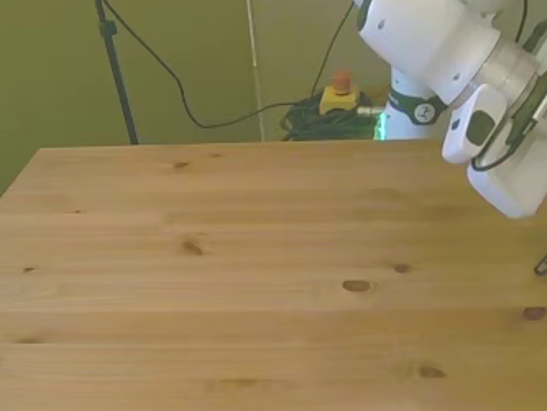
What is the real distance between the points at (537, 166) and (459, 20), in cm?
15.9
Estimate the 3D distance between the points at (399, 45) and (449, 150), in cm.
11.6
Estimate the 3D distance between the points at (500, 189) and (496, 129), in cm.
5.8
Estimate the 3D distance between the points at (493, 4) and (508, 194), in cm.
18.5
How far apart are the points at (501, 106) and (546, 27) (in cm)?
11.4
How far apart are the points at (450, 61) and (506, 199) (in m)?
0.14
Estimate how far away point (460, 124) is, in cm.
63.6
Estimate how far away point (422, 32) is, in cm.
60.7
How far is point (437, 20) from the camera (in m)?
0.61
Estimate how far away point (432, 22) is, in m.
0.61
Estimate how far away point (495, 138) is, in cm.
61.8
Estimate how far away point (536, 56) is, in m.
0.66
